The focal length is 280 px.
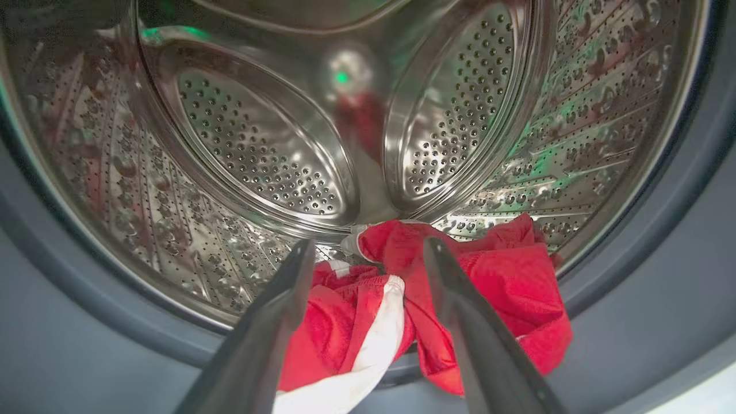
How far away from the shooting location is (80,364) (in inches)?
4.78

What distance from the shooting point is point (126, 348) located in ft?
0.480

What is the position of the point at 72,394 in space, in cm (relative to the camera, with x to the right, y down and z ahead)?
(-12.8, 8.4, 11.3)

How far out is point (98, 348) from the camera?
0.133 metres

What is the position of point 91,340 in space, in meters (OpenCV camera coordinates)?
(-0.135, 0.069, 0.132)

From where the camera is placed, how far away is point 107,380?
0.422 feet

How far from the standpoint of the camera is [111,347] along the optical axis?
140 millimetres

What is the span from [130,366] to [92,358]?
0.064ft

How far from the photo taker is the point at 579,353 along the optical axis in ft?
0.495

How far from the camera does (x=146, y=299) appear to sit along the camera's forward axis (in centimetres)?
17.1

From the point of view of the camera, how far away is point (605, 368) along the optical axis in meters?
0.139

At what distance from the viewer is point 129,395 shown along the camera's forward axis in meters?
0.133

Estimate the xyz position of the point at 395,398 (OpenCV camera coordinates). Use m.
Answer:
(0.020, 0.130, 0.184)
